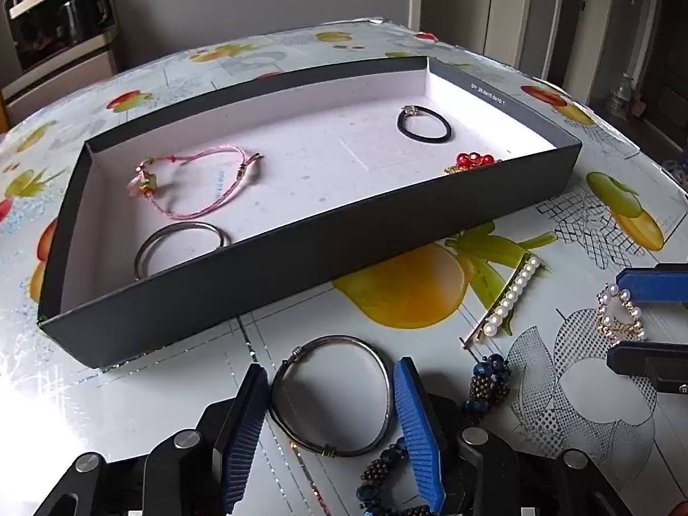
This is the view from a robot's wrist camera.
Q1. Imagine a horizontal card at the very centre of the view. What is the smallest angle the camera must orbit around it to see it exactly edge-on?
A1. roughly 48°

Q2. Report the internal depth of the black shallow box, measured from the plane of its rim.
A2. roughly 3.8 cm

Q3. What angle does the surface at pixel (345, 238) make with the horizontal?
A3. roughly 89°

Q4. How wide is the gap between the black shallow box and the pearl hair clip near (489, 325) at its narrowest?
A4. roughly 2.6 cm

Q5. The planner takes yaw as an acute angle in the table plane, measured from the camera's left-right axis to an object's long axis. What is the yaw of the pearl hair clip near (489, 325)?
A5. roughly 46°

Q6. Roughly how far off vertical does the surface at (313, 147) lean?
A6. roughly 90°

